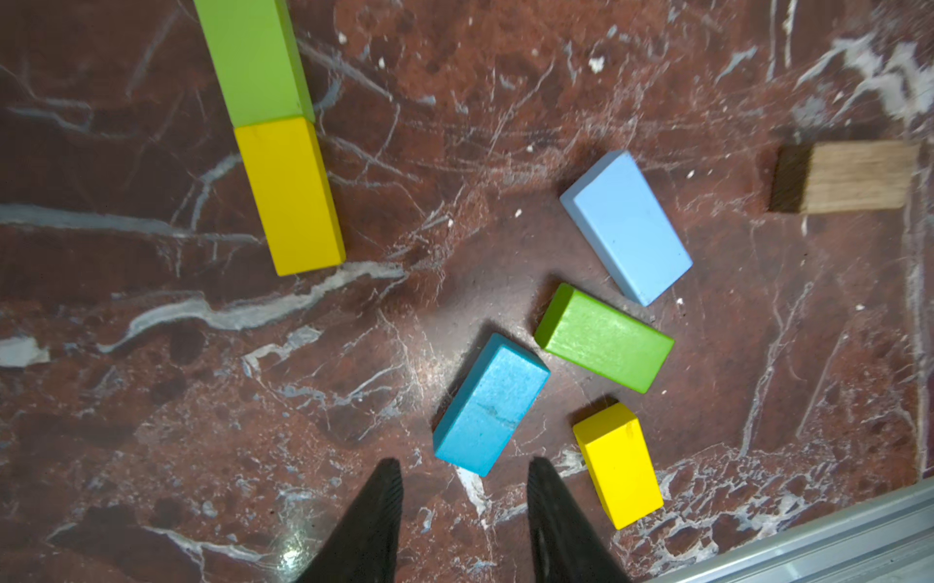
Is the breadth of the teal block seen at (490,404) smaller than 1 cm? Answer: No
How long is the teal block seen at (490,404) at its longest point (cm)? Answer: About 6.2 cm
